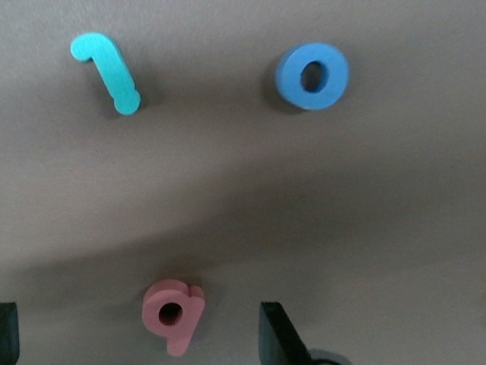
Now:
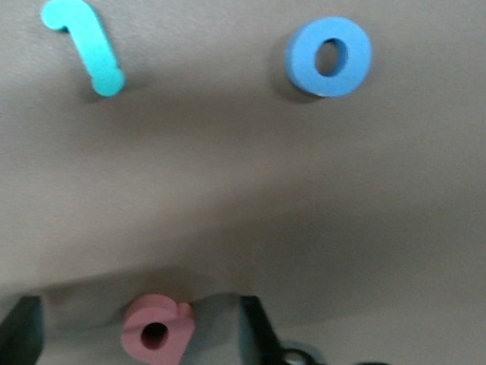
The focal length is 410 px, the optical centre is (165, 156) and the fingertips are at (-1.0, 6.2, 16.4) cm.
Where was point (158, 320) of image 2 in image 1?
[172, 301]
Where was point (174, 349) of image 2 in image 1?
[187, 325]
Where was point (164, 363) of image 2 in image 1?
[180, 337]
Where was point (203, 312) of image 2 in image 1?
[212, 292]
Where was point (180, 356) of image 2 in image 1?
[193, 330]
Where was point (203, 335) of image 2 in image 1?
[212, 312]
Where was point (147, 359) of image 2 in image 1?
[164, 333]
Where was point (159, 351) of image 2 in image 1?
[175, 327]
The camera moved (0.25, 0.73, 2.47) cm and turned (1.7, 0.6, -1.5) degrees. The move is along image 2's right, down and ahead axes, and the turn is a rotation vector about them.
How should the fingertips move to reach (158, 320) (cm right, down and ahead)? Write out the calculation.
Match in image 1: (172, 301)
Lens distortion: small
Without the rotation = (172, 301) rotated by (-1.7, -0.6, 1.5) degrees = (164, 315)
Disparity in x = 164 - 158 = 6 px, too small to triangulate
Estimated depth ≈ 14.8 cm
Right of the camera = (x - centre x) × depth / focal length = (158 - 165) × 14.8 / 410 = -0.3 cm
Down from the camera = (y - centre y) × depth / focal length = (320 - 156) × 14.8 / 410 = 5.9 cm
Offset = (right, down, depth) - fingertips = (-0.3, 5.9, 14.8) - (-1.0, 6.2, 16.4) = (0.7, -0.3, -1.6) cm
Between the fingers? yes
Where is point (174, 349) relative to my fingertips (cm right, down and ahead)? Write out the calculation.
Match in image 1: (187, 325)
Lens distortion: small
Without the rotation = (187, 325) rotated by (-1.7, -0.6, 1.5) degrees = (178, 340)
Disparity in y = 340 - 349 = -9 px, too small to triangulate
Estimated depth ≈ 15.0 cm
Right of the camera = (x - centre x) × depth / focal length = (174 - 165) × 15.0 / 410 = 0.3 cm
Down from the camera = (y - centre y) × depth / focal length = (349 - 156) × 15.0 / 410 = 7.1 cm
Offset = (right, down, depth) - fingertips = (0.3, 7.1, 15.0) - (-1.0, 6.2, 16.4) = (1.3, 0.9, -1.4) cm
Between the fingers? yes
